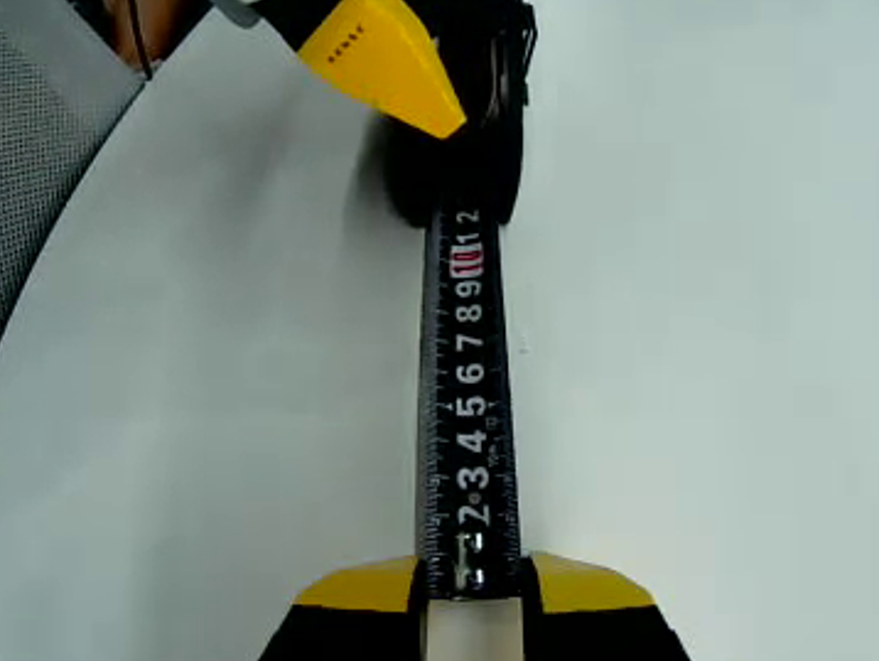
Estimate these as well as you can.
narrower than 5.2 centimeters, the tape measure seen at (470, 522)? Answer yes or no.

yes

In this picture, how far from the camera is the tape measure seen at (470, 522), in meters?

0.114 meters

